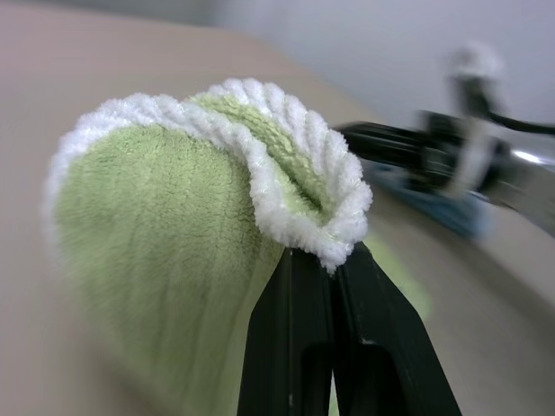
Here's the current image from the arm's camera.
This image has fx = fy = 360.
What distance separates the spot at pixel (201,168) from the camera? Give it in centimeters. 10.5
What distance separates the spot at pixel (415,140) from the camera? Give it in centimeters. 26.3
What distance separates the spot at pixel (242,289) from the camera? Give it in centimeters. 9.8
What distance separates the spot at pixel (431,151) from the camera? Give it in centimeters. 26.0
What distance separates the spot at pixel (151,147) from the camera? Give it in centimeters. 11.1
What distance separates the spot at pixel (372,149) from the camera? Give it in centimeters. 26.1
